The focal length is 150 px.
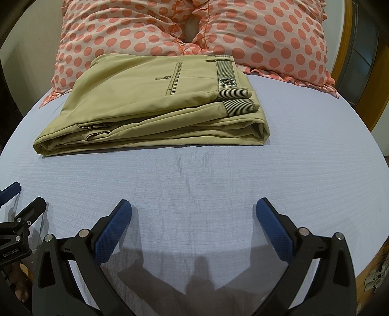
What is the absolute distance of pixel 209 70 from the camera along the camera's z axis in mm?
227

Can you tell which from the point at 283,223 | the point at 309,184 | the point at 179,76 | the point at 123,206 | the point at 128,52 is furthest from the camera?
the point at 128,52

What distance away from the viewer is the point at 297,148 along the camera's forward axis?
15.0 cm

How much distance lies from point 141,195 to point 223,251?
7.9 centimetres

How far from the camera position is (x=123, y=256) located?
0.087 m

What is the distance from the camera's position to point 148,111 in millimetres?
137

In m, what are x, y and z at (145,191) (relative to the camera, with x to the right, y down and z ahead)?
(-0.041, 0.029, 0.121)

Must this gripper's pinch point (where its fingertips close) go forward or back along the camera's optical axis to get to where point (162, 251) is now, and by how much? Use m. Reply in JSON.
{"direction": "back", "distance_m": 0.037}

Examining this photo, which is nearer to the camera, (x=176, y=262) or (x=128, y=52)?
(x=176, y=262)

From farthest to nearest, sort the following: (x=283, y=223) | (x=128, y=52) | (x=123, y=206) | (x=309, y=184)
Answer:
1. (x=128, y=52)
2. (x=309, y=184)
3. (x=123, y=206)
4. (x=283, y=223)

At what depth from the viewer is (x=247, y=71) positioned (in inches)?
11.04

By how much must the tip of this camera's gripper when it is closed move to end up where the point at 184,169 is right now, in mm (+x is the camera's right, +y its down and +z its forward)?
(-10, -26, 5)

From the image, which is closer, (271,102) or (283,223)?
(283,223)

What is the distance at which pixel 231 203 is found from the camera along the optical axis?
0.378 feet

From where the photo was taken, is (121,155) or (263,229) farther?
(121,155)

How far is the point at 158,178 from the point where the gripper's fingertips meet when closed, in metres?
0.037

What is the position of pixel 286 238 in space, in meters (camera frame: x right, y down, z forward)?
(0.050, 0.043, 0.061)

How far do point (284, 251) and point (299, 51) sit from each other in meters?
0.397

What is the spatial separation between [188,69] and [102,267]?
289 millimetres

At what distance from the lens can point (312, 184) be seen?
4.75 inches

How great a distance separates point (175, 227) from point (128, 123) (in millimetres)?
110

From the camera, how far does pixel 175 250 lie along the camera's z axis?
93mm

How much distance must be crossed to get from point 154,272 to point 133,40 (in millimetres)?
425

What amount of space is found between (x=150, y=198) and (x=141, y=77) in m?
0.199

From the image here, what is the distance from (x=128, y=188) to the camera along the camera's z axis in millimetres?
122

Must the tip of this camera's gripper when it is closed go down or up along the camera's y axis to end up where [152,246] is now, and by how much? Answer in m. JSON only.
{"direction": "down", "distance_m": 0.029}

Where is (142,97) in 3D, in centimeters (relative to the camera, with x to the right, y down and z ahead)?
(-6.5, -7.8, 17.2)
